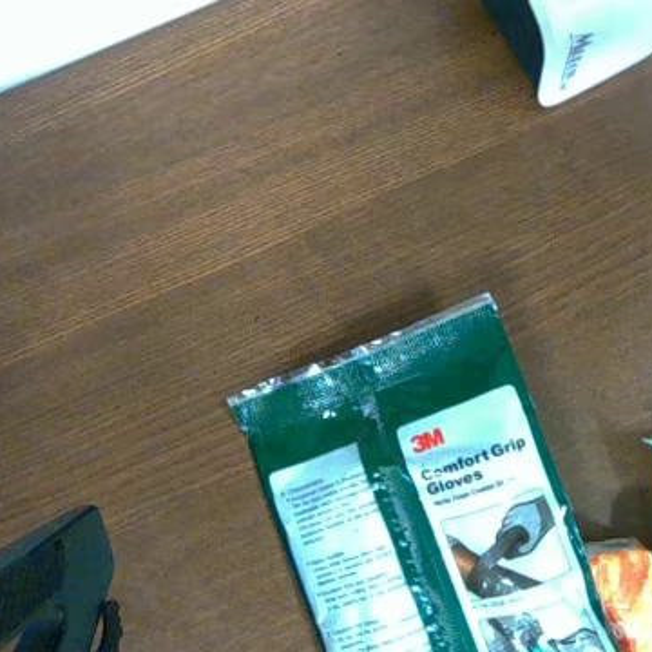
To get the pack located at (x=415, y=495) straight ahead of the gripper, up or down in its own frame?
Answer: Down.
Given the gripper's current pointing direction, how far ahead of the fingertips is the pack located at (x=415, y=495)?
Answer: Approximately 14.1 centimetres.
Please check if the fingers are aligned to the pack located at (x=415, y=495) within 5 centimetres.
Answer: no
